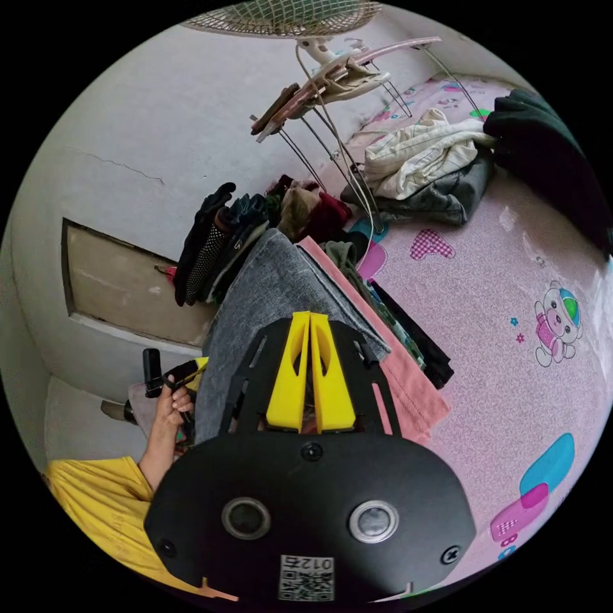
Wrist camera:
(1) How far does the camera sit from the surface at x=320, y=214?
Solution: The depth is 0.557 m.
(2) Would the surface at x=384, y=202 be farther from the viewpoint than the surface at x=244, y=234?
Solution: No.
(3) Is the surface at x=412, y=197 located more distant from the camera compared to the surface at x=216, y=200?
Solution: No.
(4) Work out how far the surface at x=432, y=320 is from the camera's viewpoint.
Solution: 0.322 m or so.
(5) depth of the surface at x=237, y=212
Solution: The camera is 0.550 m from the surface at x=237, y=212.
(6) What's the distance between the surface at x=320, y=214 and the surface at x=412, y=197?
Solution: ~0.302 m
